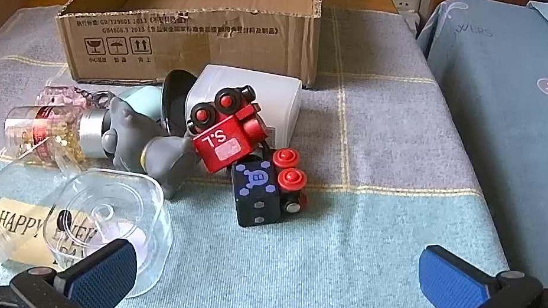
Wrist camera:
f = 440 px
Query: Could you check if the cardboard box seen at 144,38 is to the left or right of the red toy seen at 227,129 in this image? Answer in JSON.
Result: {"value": "left"}
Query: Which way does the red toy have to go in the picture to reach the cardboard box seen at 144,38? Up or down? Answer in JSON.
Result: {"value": "up"}
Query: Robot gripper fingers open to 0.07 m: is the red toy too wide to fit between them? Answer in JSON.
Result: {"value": false}
